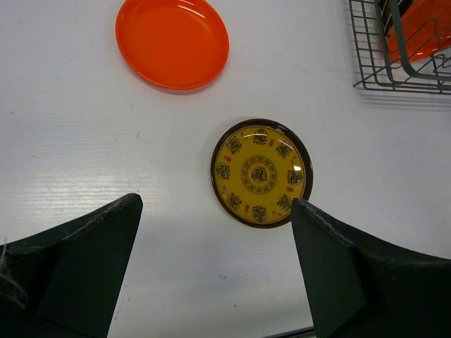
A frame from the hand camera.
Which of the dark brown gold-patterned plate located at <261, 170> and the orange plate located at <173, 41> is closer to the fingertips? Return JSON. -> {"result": "dark brown gold-patterned plate"}
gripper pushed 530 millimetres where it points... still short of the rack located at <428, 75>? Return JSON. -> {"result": false}
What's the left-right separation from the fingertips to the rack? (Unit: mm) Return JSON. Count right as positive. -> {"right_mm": 277}
